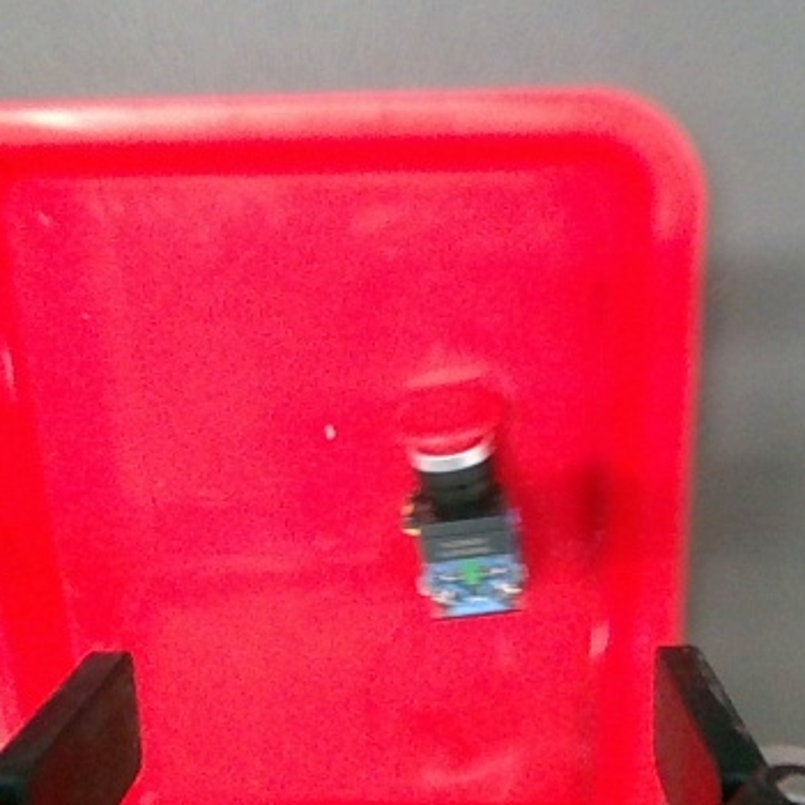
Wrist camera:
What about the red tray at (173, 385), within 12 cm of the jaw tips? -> No.
